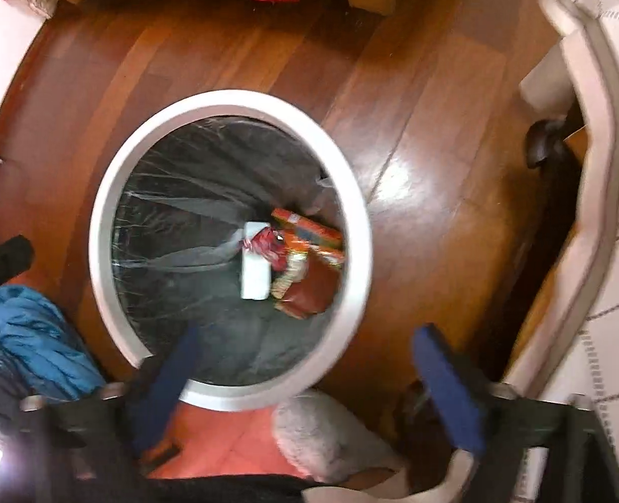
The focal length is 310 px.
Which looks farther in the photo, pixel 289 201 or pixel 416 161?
pixel 416 161

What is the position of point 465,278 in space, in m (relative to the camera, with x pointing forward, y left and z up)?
(0.418, -0.230, -0.041)

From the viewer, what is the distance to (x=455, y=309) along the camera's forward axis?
1.380 feet

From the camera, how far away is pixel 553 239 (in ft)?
1.082

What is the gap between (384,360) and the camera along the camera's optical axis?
1.453 feet

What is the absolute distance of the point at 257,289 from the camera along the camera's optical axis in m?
0.405

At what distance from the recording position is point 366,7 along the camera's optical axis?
440mm

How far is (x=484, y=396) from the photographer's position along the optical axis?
76 millimetres

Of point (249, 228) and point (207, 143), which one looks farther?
point (249, 228)

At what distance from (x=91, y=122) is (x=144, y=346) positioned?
69.1 cm

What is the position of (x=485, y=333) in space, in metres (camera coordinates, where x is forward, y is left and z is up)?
(0.409, -0.268, -0.126)

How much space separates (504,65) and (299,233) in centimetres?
47.0

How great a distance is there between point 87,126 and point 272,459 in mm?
882

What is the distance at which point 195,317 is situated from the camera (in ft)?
1.061

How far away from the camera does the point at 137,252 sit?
0.280 meters

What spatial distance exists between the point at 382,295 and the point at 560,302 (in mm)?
290

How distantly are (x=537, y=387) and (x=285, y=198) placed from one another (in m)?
0.332

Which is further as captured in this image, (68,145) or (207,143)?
(68,145)

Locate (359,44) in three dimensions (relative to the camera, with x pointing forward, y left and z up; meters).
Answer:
(0.456, -0.089, 0.365)

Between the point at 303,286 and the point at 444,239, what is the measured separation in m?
0.217

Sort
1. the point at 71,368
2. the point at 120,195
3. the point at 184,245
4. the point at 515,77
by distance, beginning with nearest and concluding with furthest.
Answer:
the point at 120,195 → the point at 184,245 → the point at 515,77 → the point at 71,368

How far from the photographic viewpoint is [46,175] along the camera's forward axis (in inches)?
25.77

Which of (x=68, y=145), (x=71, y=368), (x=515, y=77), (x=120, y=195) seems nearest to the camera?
(x=120, y=195)
